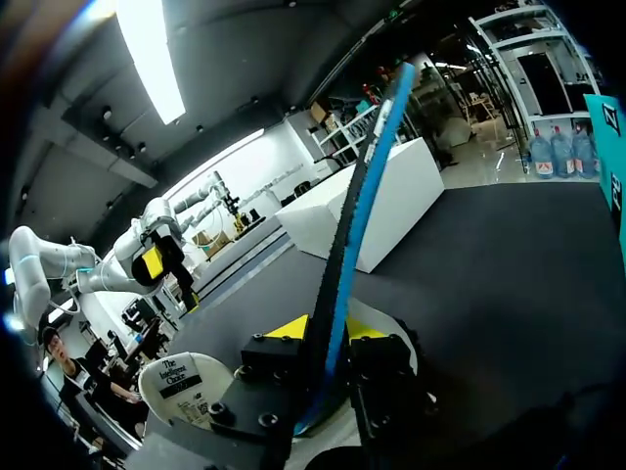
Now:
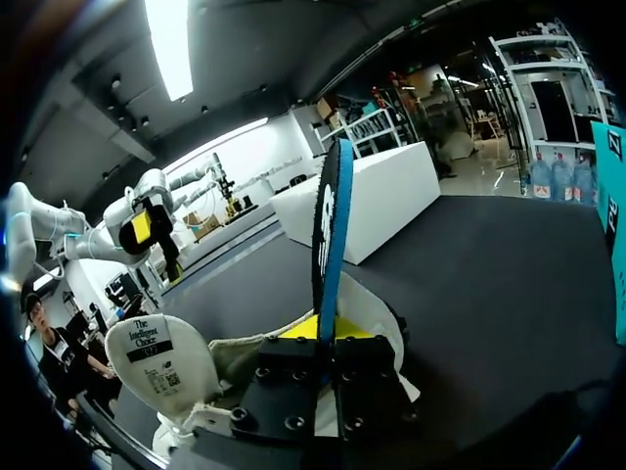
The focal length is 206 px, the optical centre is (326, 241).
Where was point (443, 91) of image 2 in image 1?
[433, 79]
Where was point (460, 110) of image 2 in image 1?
[452, 95]
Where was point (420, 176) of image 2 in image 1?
[421, 174]
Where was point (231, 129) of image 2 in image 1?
[228, 145]
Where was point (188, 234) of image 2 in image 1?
[199, 254]
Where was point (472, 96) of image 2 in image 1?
[462, 79]
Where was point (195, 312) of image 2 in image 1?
[214, 333]
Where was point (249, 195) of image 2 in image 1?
[256, 208]
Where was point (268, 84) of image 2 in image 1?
[259, 95]
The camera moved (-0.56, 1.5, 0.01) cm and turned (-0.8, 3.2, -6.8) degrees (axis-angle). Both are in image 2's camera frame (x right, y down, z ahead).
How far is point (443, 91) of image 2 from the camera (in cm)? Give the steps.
Same point in image 1: (433, 79)
Lens distortion: too large to triangulate
Depth ≈ 343.4 cm
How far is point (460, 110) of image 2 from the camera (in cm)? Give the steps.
Same point in image 1: (452, 95)
Lens distortion: too large to triangulate
Depth ≈ 345.7 cm
